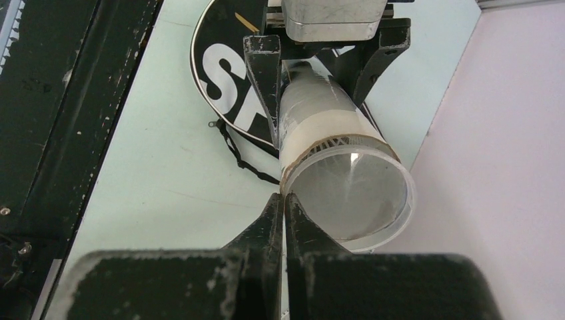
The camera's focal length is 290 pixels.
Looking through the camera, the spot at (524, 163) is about 62 centimeters away.
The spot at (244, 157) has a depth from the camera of 51 centimeters.
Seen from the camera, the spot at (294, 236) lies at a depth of 9 centimeters.
